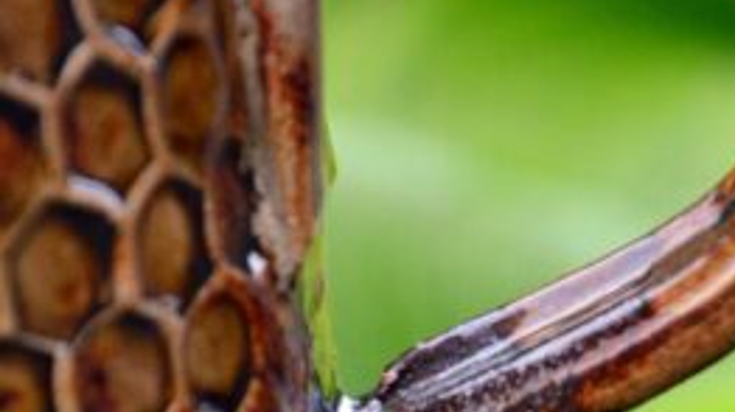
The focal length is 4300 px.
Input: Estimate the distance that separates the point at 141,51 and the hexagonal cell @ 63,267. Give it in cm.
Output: 1.9 cm
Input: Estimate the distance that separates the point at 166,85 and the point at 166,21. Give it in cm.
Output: 0.5 cm
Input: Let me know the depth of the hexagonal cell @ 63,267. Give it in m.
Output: 0.357 m
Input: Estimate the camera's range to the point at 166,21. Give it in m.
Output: 0.361 m
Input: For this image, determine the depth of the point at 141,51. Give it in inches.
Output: 14.1 in
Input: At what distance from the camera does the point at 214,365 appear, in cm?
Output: 37.1 cm
